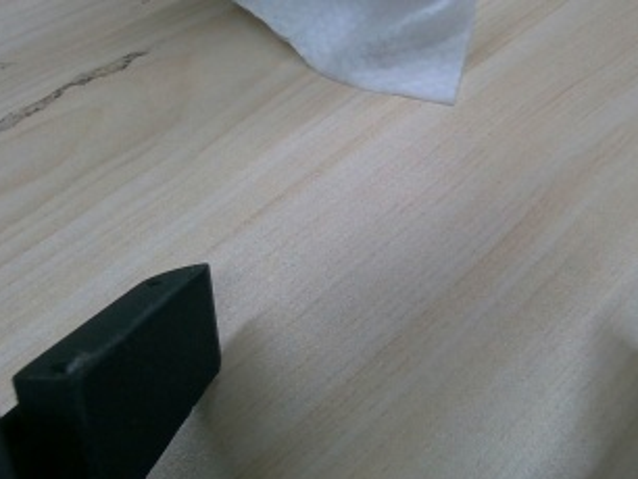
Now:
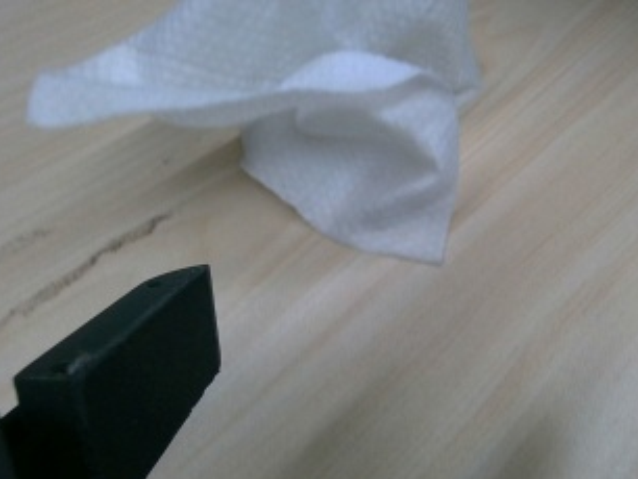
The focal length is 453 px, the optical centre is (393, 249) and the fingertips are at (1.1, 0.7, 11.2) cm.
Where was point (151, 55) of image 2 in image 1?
out of view
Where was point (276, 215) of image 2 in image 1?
[268, 53]
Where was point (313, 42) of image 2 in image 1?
out of view
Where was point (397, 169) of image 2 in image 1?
out of view
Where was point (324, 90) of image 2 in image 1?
out of view
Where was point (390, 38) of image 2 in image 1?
out of view
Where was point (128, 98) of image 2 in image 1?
out of view
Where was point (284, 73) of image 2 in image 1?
out of view
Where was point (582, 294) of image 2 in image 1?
[615, 138]
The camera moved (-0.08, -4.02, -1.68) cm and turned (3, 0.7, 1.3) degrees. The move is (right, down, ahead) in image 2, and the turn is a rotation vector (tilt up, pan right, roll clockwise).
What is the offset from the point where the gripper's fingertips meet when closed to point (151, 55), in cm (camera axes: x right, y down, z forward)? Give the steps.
In image 1: out of view, so can't triangulate
Depth by eye ≈ 13.5 cm
Right of the camera = (x − centre x) × depth ÷ focal length = (151 − 393) × 13.5 ÷ 453 = -7.2 cm
Down from the camera = (y − centre y) × depth ÷ focal length = (55 − 249) × 13.5 ÷ 453 = -5.8 cm
Offset = (right, down, depth) − fingertips = (-7.2, -5.8, 13.5) − (1.1, 0.7, 11.2) = (-8.3, -6.5, 2.3) cm
Between the fingers? no
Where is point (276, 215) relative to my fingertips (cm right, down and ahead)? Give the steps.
In image 1: (268, 53)
Lens distortion: small
Corrected for the turn = (268, 53) rotated by (-3, -0.7, -1.3) degrees = (261, 83)
Parallax in y = 83 − 215 = -132 px
Pixels from centre = 83 − 249 = -166 px
Depth = (focal length × move down − pixels from centre × move ahead) ÷ parallax = (453 × (-4.02) − (-166) × (-1.68)) ÷ (-132) = (-1821.06 − 278.88) ÷ (-132) = -2099.94 ÷ (-132) = 15.9 cm
Right of the camera = (x − centre x) × depth ÷ focal length = (276 − 393) × 15.9 ÷ 453 = -4.1 cm
Down from the camera = (y − centre y) × depth ÷ focal length = (215 − 249) × 15.9 ÷ 453 = -1.2 cm
Offset = (right, down, depth) − fingertips = (-4.1, -1.2, 15.9) − (1.1, 0.7, 11.2) = (-5.2, -1.9, 4.7) cm
Between the fingers? no
